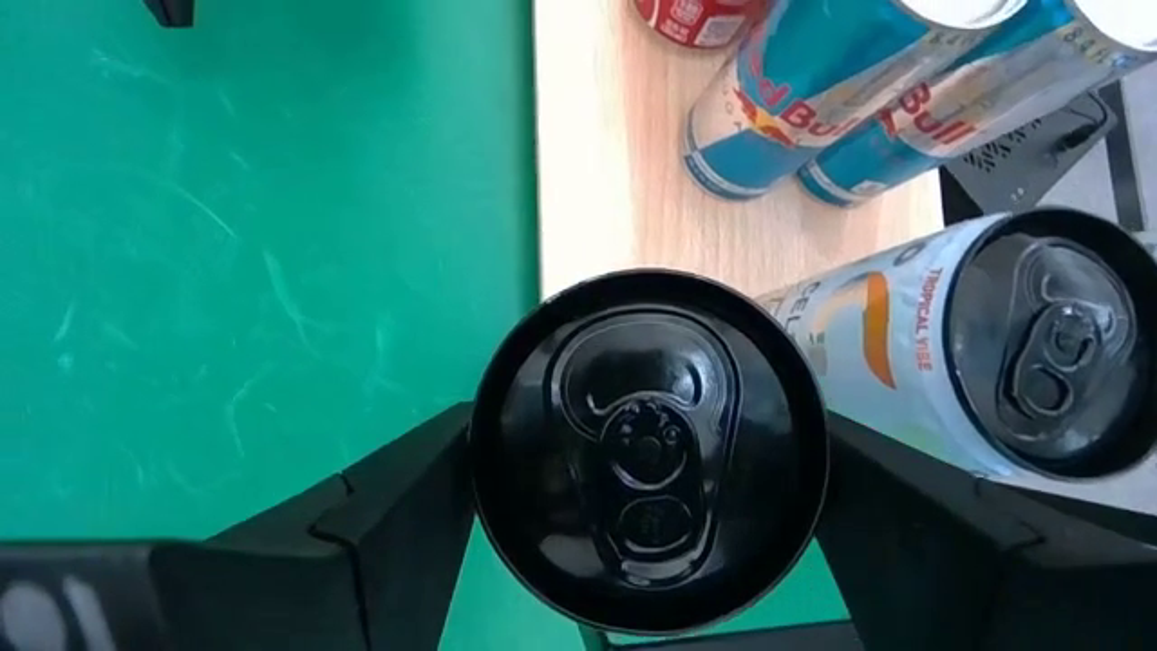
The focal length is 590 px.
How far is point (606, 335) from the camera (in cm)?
9.6
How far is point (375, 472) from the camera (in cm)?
7.5
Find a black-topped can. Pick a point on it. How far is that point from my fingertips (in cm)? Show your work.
Where the fingertips would meet: at (643, 428), depth ≈ 10.9 cm
Black-topped can: at (648, 431), depth ≈ 9.2 cm
Ahead = object depth - fingertip depth = 9.2 - 10.9 = -1.7 cm
Right of the fingertips ≈ -0.1 cm
Down from the fingertips ≈ -0.2 cm
Straight-line distance = √(ahead² + right² + down²) = √((-1.7)² + (-0.1)² + (-0.2)²) = 1.7 cm
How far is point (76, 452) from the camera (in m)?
0.259
